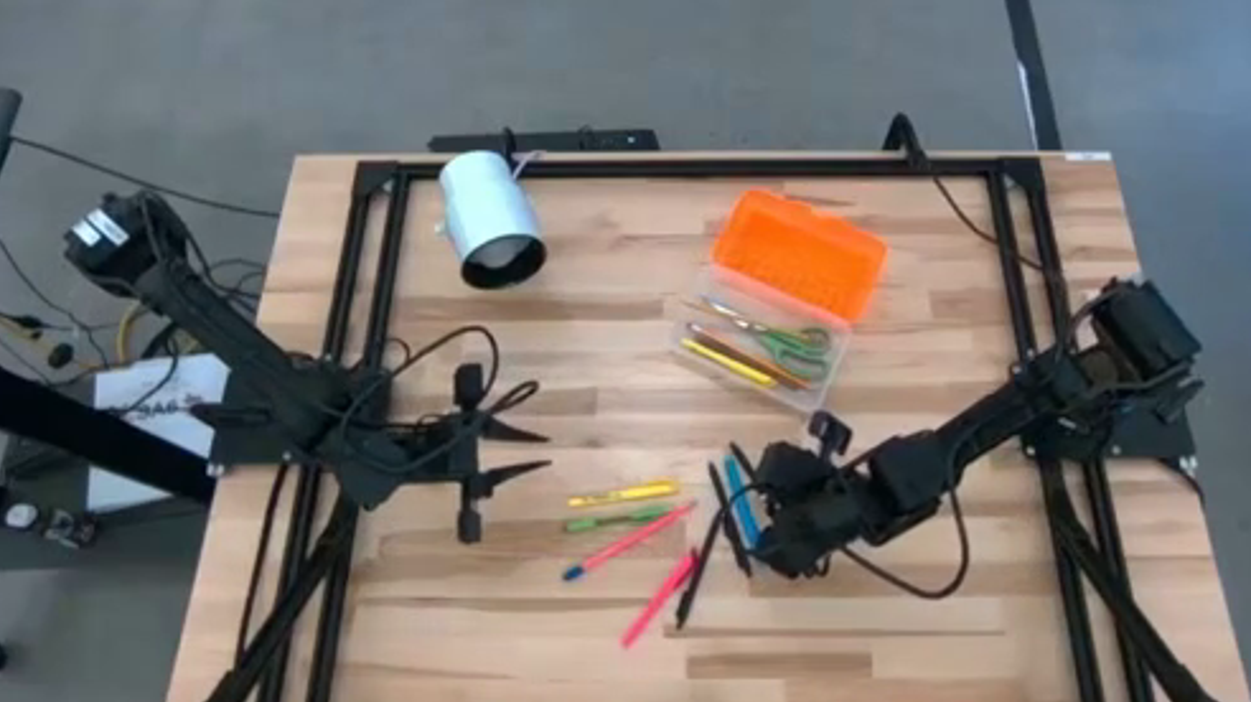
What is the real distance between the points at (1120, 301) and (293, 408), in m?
0.76
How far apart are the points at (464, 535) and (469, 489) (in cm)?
4.7
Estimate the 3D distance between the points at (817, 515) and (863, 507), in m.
0.05
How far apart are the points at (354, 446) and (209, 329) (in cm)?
17.5
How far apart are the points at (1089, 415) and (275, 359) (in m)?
0.84
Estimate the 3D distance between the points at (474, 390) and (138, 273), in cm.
33.2
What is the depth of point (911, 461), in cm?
75.9
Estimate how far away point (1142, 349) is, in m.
0.66
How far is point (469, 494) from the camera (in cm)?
83.5
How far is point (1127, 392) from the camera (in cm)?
65.9
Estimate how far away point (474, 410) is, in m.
0.87
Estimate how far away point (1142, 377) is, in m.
0.67
